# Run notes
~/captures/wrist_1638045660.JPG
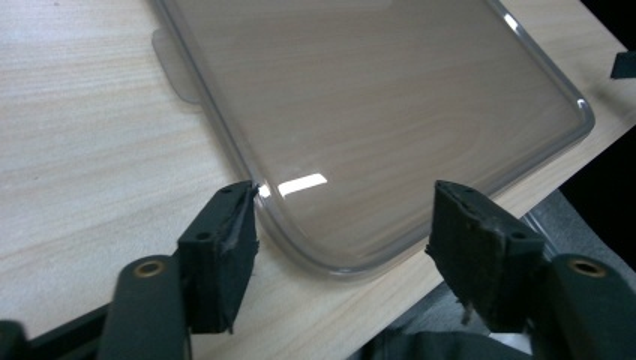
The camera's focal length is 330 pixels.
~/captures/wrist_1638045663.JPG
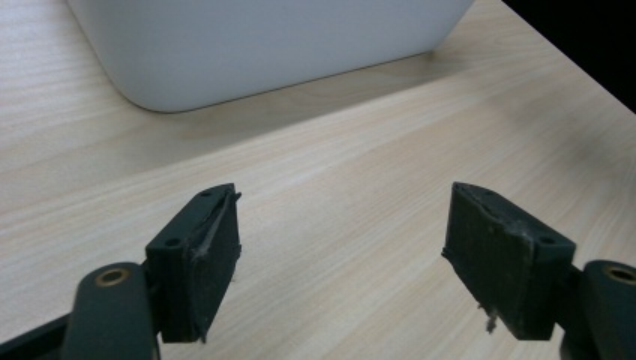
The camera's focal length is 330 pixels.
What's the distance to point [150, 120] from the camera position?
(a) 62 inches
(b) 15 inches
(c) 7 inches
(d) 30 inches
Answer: (c) 7 inches
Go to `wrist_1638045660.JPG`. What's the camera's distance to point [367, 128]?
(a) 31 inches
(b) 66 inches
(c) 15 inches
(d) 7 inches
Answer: (d) 7 inches
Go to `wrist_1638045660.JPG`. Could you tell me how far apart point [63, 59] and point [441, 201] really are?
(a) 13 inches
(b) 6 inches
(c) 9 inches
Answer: (b) 6 inches
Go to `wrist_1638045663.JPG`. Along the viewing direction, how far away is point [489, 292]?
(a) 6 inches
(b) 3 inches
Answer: (b) 3 inches
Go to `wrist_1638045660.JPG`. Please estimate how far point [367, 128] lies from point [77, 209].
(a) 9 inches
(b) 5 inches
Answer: (b) 5 inches
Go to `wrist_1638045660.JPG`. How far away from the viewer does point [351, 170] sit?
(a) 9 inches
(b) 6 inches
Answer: (b) 6 inches
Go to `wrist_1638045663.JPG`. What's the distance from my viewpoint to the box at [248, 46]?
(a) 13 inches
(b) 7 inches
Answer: (b) 7 inches
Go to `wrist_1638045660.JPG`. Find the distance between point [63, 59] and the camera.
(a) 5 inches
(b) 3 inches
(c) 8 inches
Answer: (a) 5 inches
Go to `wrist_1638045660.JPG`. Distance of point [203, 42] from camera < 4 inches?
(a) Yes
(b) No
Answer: (b) No
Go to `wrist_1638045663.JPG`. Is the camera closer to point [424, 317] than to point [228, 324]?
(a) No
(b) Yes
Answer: (a) No
